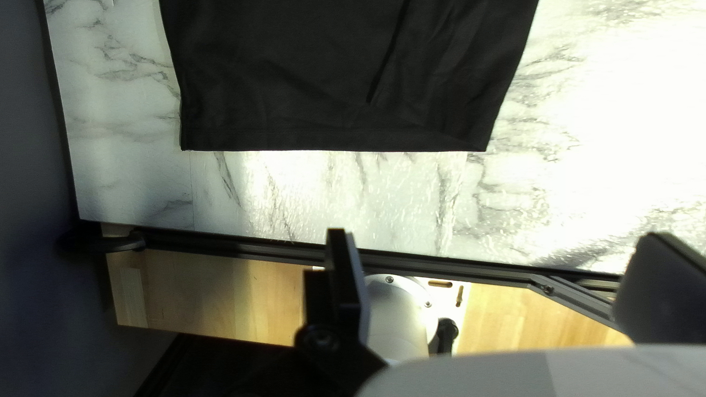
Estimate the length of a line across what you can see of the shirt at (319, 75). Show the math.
Physical span ≈ 34.2 cm
Endpoints: (176, 75), (513, 75)
Span in pixels = 513 - 176 = 337 px
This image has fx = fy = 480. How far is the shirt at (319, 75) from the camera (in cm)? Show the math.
Distance from the camera = focal length · physical span / span in pixels = 480 · 34.2 / 337 = 48.7 cm
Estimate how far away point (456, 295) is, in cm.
57.2
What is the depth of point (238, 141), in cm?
54.0
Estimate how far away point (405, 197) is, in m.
0.532
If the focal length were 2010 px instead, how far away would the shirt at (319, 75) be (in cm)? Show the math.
Distance from the camera = focal length · physical span / span in pixels = 2010 · 34.2 / 337 = 204.0 cm
